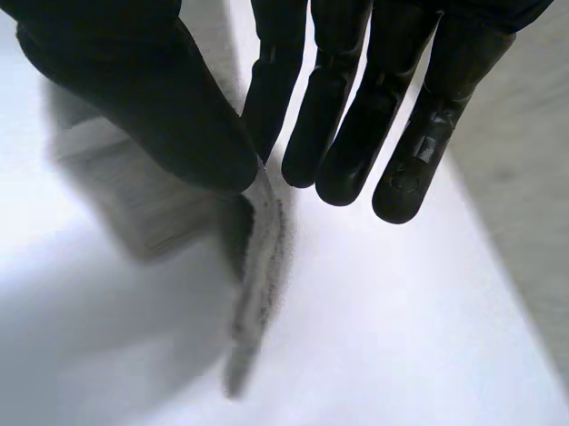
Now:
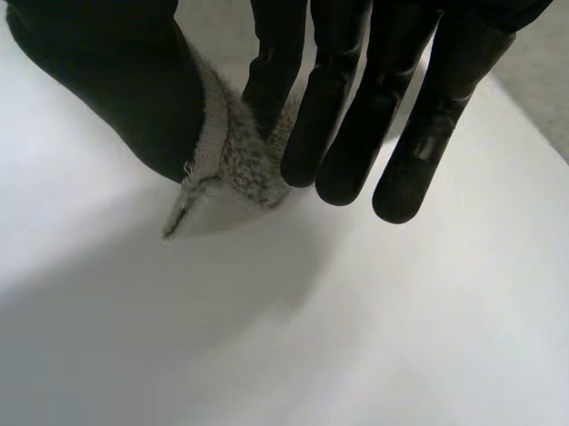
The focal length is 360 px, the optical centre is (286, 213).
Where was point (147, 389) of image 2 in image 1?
out of view
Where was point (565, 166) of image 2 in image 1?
[530, 331]
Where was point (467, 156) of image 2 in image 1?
[436, 312]
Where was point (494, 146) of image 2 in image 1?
[465, 304]
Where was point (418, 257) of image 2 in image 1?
[363, 408]
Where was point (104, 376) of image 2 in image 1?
out of view
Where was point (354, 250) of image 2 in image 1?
[308, 392]
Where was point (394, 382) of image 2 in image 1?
out of view
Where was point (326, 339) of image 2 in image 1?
out of view
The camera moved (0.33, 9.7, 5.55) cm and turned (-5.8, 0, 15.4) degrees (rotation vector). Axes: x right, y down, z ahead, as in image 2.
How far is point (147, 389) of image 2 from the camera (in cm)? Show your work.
In image 1: out of view, so can't triangulate
Depth by eye ≈ 22.8 cm
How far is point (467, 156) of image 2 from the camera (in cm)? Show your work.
In image 1: (436, 312)
Lens distortion: small
Without the rotation = (436, 312) rotated by (5.8, 0, -15.4) degrees = (449, 232)
Disparity in y = 232 - 156 = 76 px
Pixels from centre = 232 - 213 = 19 px
Depth = (focal length * move down - pixels from centre * move ahead) / disparity = (360 * 9.7 - 19 * 5.55) / 76 = (3492 - 105.45) / 76 = 3386.55 / 76 = 44.6 cm
